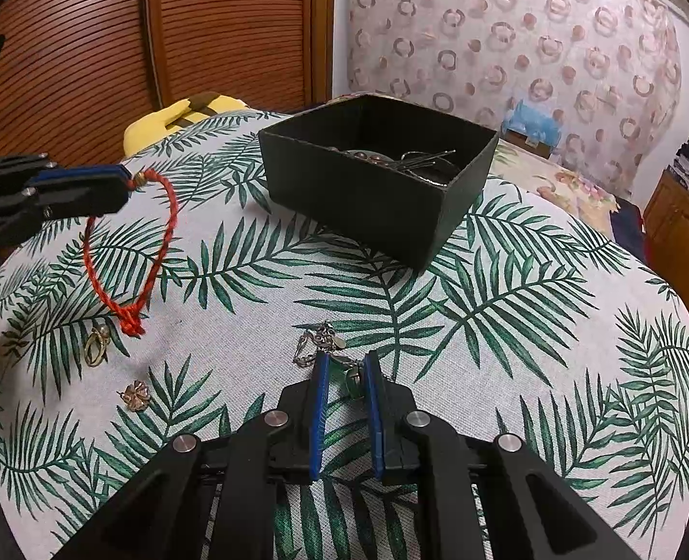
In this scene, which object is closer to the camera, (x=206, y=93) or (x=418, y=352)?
(x=418, y=352)

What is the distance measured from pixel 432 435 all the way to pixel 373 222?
11.9 centimetres

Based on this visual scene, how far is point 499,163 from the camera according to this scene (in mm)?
921

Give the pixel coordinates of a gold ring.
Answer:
(95, 347)

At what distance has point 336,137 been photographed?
23.3 centimetres

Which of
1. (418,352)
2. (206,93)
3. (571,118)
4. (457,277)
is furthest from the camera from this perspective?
(571,118)

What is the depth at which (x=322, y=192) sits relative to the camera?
172 mm

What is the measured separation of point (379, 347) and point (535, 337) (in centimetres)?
8.8

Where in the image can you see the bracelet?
[171, 213]

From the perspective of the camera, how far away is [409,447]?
0.070 meters

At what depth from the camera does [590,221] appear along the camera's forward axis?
2.407ft

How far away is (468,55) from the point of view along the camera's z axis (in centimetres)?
137.2

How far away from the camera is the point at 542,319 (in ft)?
0.471

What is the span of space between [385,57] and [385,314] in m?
2.227

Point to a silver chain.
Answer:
(319, 341)

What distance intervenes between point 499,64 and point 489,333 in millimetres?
2019

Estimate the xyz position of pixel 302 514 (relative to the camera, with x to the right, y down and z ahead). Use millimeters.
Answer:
(-16, 89, 86)

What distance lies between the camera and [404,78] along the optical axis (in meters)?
1.721

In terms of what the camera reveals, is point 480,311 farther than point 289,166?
No

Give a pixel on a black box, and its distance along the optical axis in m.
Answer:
(362, 204), 0.158 m

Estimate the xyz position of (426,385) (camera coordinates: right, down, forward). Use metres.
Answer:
(0.036, 0.047, 0.122)
